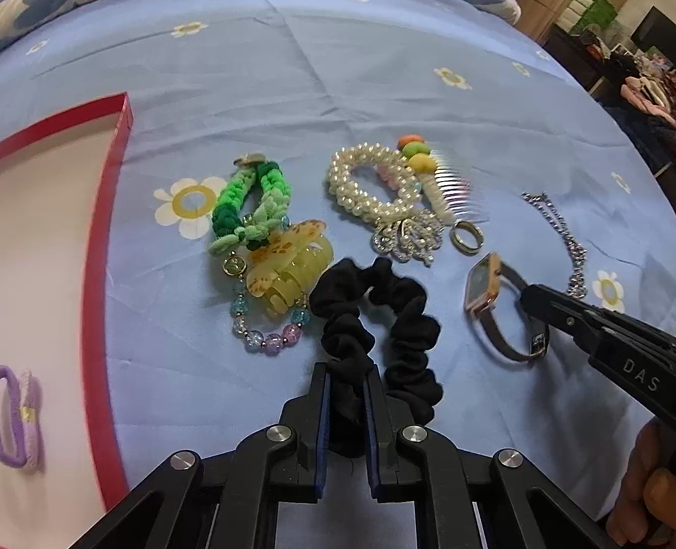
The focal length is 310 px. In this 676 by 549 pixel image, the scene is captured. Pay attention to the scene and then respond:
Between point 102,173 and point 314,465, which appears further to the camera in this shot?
point 102,173

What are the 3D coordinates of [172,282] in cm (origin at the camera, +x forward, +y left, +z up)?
(13.9, 8.1, -0.3)

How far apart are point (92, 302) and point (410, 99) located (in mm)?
294

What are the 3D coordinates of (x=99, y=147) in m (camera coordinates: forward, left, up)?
(0.168, 0.174, 0.096)

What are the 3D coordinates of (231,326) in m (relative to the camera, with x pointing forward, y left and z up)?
(0.136, 0.048, -0.023)

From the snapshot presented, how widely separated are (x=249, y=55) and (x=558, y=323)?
0.339 m

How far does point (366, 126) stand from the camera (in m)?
0.225

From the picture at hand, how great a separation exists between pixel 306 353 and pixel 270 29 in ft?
1.190

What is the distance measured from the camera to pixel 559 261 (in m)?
0.208

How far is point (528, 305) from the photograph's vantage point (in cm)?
16.9

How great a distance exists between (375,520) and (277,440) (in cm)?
7.7

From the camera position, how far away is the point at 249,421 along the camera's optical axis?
0.385 feet

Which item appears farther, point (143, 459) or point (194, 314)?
point (194, 314)

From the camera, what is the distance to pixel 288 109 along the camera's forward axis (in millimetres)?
216

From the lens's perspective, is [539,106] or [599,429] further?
[539,106]

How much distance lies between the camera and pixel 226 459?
0.067m

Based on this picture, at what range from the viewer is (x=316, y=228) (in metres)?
0.132

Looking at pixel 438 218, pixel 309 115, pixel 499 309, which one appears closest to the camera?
pixel 499 309

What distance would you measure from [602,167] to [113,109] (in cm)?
61.3

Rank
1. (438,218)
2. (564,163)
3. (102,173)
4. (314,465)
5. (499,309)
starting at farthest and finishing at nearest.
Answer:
(564,163), (438,218), (499,309), (102,173), (314,465)

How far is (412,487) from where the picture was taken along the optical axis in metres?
0.060

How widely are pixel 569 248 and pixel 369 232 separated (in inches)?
7.30

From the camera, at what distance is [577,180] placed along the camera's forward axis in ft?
0.941
